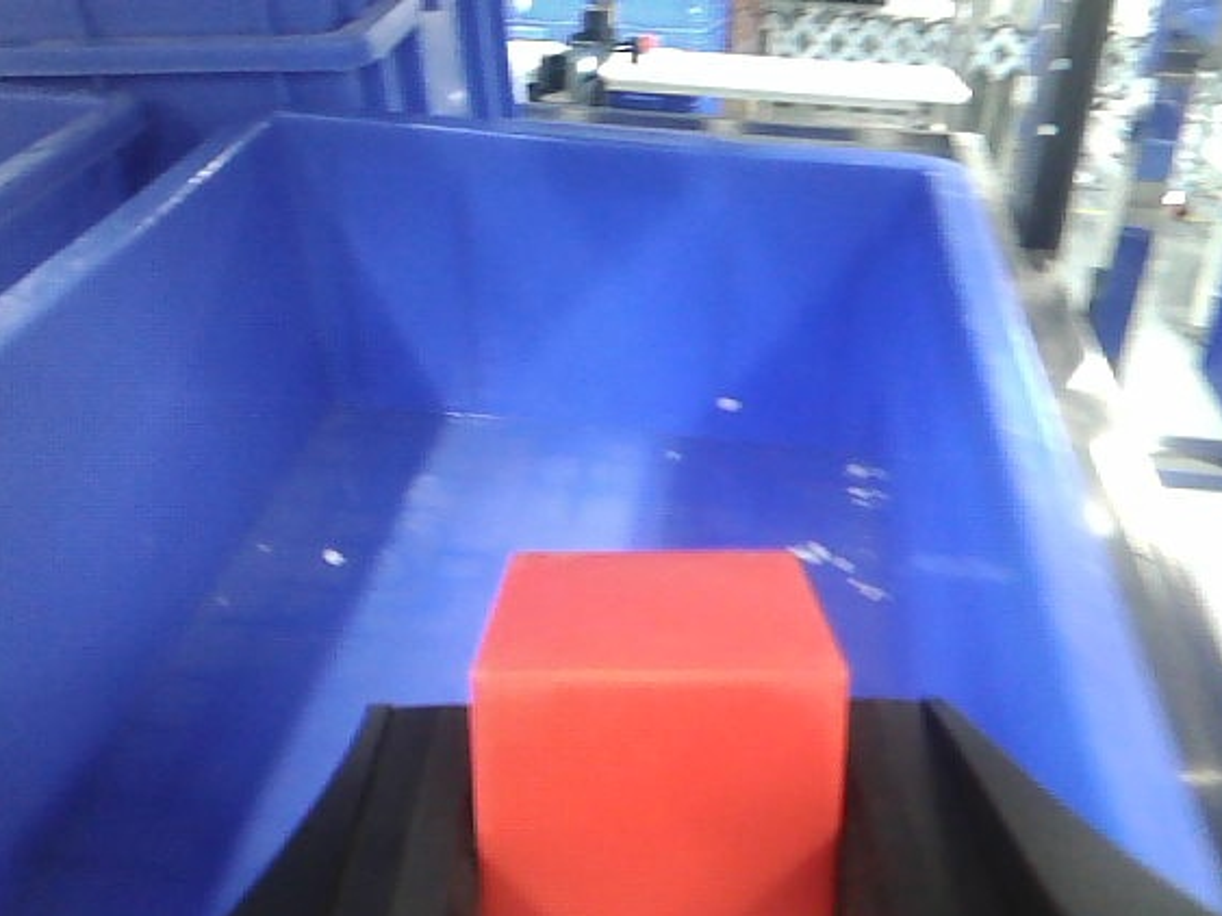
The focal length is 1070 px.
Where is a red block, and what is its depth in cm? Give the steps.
Pixel: (663, 693)
Edges: (474, 770), (843, 770)
Span in the image = 843 - 474 = 369 px
Physical span: about 3.4 cm
Distance = focal length * physical span / span in the image = 1070 * 3.4 / 369 = 9.9 cm
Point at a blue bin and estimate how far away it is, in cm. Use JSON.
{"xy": [272, 424], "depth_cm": 55.1}
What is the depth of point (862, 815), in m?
0.097
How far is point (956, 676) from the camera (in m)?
0.376
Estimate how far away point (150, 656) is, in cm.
45.1
